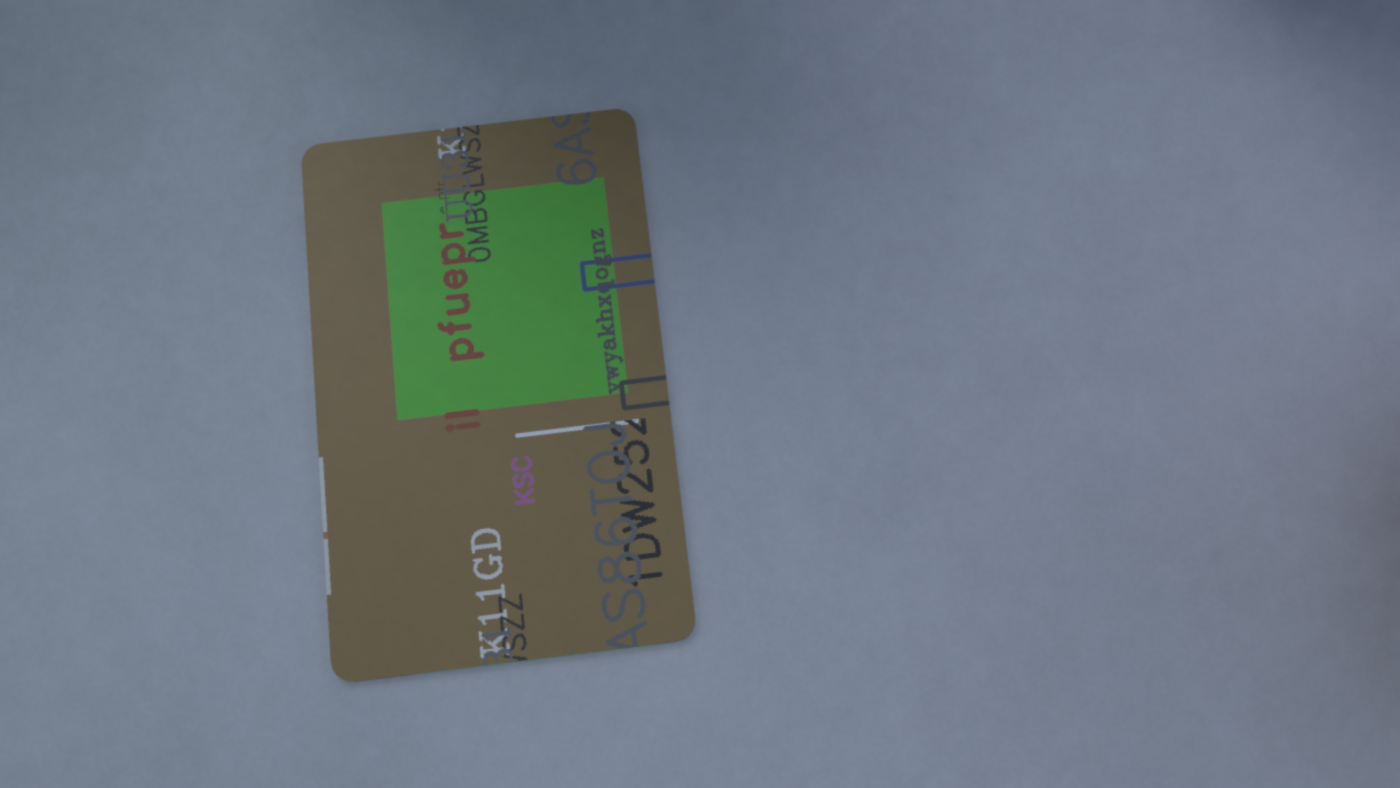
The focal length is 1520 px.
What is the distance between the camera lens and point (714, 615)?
0.226 m

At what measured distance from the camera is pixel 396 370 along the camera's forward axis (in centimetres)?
23.5

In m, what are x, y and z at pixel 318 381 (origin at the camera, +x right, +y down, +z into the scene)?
(-0.059, -0.002, 0.235)

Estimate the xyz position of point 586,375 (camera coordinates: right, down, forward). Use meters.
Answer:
(-0.017, -0.003, 0.235)

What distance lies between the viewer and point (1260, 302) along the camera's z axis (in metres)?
0.237

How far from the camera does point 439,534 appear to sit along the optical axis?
0.228 meters

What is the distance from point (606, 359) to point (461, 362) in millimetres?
22

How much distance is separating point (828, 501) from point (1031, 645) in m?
0.036

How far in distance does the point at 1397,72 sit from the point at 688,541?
13.8 cm

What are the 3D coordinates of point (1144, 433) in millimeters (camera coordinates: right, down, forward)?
(68, 6, 232)

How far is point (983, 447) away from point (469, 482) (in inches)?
3.08

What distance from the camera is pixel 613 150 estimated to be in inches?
9.61

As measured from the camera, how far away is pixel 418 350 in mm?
236

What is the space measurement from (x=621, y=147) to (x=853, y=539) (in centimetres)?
7.3

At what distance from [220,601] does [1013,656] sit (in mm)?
118

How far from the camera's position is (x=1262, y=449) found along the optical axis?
231 mm

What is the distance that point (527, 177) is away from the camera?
0.797ft

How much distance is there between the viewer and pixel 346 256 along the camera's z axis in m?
0.240
